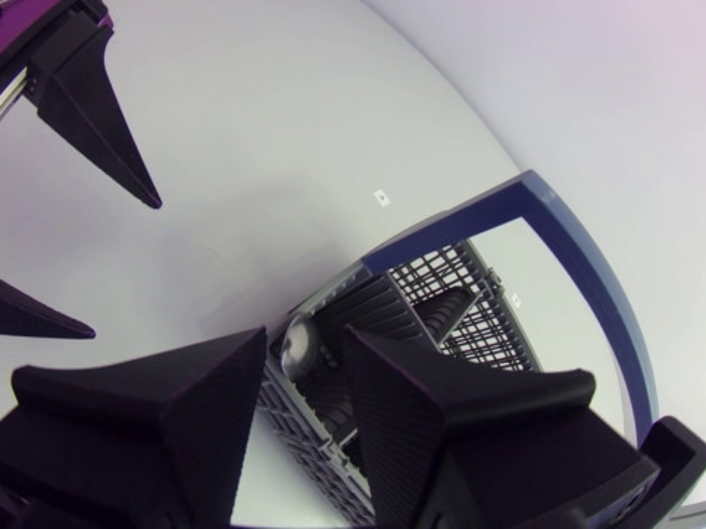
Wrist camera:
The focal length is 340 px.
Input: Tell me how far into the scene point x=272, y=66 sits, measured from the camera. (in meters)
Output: 0.355 m
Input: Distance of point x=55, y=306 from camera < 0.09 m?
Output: no
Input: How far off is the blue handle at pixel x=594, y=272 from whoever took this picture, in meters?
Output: 0.085 m
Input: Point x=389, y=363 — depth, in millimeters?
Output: 71 mm
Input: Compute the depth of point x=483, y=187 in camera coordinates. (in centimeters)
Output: 47.2 cm
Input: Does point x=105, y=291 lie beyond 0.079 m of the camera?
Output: yes
